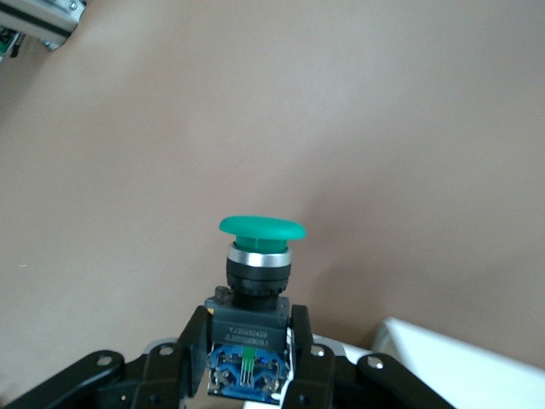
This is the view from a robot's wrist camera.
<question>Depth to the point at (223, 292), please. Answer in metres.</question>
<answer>The range from the camera to the point at (223, 292) is 0.155 metres.</answer>
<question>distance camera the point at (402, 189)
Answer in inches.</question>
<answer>Looking through the camera, the point at (402, 189) is about 16.3 inches away.</answer>
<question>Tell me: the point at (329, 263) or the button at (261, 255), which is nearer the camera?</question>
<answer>Between the point at (329, 263) and the button at (261, 255), the one closer to the camera is the button at (261, 255).</answer>
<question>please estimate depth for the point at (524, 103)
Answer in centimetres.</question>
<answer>The range from the camera to the point at (524, 103) is 37.8 centimetres.</answer>
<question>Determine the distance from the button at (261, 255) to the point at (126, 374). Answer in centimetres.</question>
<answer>Measured point to point, the button at (261, 255) and the point at (126, 374) are 6.5 centimetres apart.</answer>
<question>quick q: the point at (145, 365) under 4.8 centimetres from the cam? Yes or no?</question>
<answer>no</answer>
